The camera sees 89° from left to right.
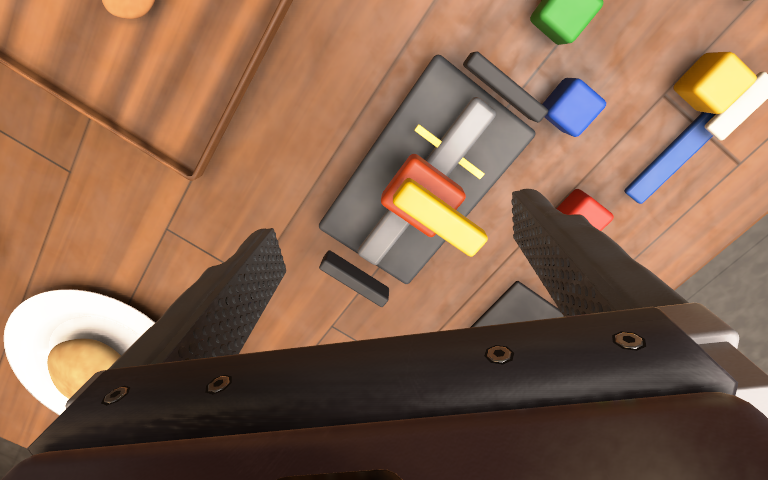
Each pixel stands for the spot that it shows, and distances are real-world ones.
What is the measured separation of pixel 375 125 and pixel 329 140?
0.189 ft

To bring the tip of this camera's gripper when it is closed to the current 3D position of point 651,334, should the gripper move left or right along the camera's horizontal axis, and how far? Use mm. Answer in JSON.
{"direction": "right", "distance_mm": 40}

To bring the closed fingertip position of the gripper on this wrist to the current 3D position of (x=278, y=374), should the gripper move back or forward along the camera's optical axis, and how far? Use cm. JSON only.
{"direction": "back", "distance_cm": 11.4}

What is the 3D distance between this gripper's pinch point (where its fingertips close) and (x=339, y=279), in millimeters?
276

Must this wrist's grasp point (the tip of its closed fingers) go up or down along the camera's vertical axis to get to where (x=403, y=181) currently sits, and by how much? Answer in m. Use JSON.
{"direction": "up", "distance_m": 0.055}

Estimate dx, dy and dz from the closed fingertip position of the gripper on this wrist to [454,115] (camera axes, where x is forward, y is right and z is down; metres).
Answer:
(0.237, 0.072, -0.131)

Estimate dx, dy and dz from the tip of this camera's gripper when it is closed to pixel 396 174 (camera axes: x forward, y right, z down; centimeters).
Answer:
(22.5, 0.9, -6.5)

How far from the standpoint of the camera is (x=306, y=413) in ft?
0.20

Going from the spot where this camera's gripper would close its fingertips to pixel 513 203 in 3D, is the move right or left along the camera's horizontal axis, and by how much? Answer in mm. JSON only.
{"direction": "right", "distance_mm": 53}

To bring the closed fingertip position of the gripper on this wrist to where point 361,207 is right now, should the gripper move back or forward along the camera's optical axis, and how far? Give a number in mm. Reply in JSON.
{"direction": "forward", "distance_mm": 284}

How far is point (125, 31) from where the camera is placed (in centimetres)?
42.3

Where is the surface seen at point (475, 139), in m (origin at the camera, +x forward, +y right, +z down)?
(0.410, 0.095, -0.105)

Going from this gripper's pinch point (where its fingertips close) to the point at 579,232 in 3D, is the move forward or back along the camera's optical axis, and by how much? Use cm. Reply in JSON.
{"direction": "back", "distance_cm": 6.1}

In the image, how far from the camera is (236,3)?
0.41m

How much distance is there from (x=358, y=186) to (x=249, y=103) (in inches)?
6.18

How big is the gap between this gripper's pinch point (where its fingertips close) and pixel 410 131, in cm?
27.3

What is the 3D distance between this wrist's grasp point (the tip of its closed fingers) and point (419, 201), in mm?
189

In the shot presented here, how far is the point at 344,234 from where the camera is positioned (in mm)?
485

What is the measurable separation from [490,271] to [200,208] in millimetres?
389

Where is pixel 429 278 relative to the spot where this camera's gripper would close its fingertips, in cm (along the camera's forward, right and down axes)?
(35.0, 5.8, 5.5)
